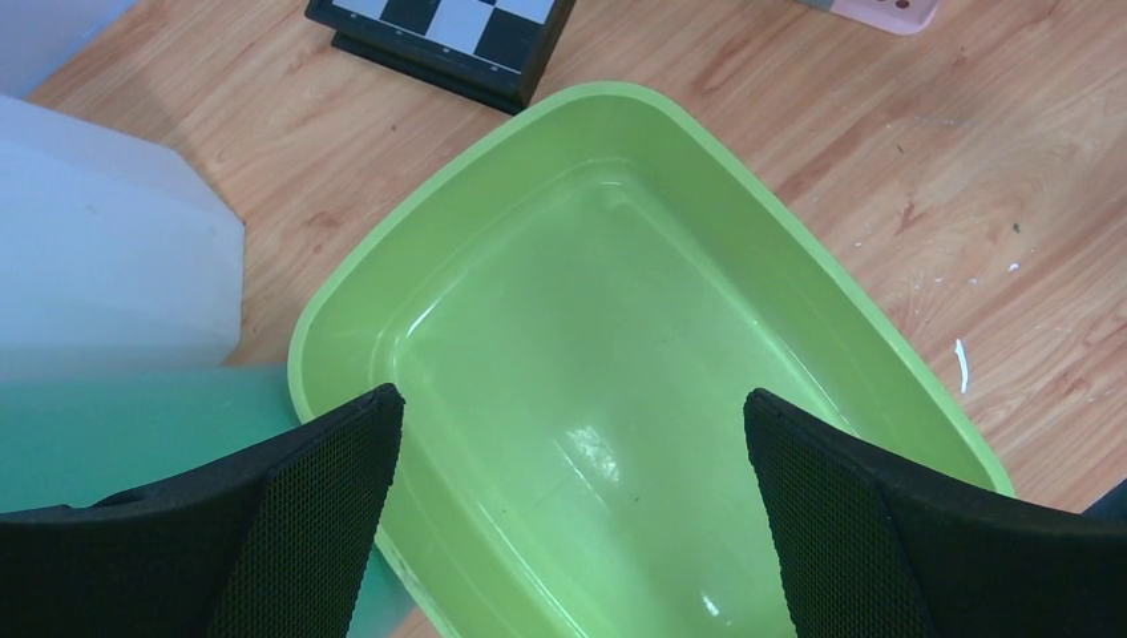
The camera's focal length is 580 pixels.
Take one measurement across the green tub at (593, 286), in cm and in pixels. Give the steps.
True size: about 28.2 cm
Edge pixels: (400, 575), (829, 254)
Size in the image = sqrt((829 - 400)^2 + (575 - 254)^2) = 536 px
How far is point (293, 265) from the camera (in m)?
0.412
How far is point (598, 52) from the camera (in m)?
0.402
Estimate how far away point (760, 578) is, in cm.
36.3
